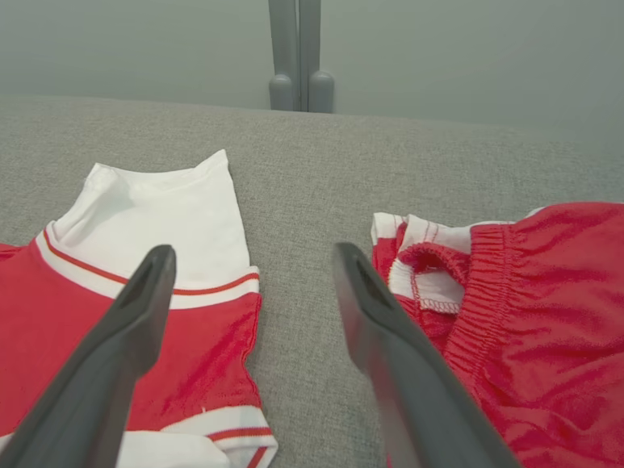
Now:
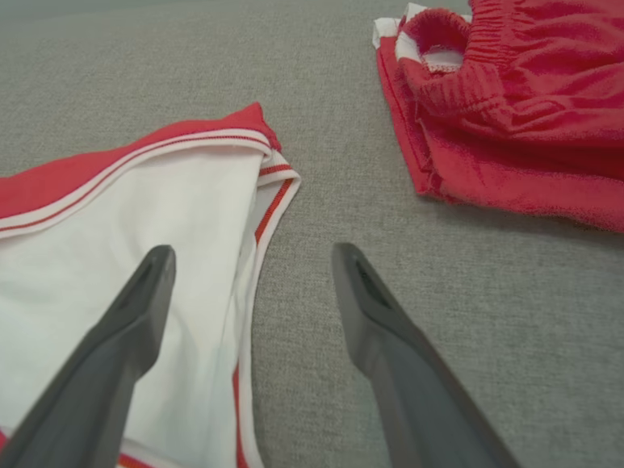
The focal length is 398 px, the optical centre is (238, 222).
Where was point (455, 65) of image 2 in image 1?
[449, 305]
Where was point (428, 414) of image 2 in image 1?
on the gripper
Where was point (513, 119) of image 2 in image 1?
hidden
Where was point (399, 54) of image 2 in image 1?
[391, 281]
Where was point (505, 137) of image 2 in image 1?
hidden
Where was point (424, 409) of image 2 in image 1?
on the gripper
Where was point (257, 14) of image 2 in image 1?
[261, 160]
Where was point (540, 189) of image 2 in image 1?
out of view
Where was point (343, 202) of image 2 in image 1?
[315, 465]
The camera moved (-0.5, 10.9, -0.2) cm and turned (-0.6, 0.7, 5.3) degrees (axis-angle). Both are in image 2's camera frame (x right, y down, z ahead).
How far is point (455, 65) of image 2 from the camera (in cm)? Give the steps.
Match in image 1: (449, 305)
Lens distortion: small
Without the rotation = (449, 305) rotated by (0.6, -0.7, -5.3) degrees = (449, 281)
Disparity in y = 281 − 65 = 216 px
Pixels from centre = 281 − 222 = 59 px
Depth = (focal length × move down − pixels from centre × move ahead) / disparity = (398 × 10.9 − 59 × (-0.2)) / 216 = (4338.2 − (-11.8)) / 216 = 4350 / 216 = 20.1 cm
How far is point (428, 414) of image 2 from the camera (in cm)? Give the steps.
Match in image 1: it moves with the camera, so can't triangulate
Estimated depth ≈ 6.4 cm
